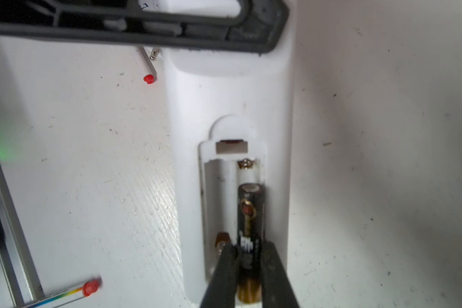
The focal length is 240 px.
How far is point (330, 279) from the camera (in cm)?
19.4
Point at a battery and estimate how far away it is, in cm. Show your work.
Position in the image: (251, 191)
Endpoints: (249, 303), (251, 183)
Span in the image = √((251 - 249)² + (303 - 183)²) = 120 px
Actual span ≈ 4.4 cm
Distance = focal length × actual span / span in the image = 240 × 4.4 / 120 = 8.8 cm
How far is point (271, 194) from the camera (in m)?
0.095
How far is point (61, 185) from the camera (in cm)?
23.0
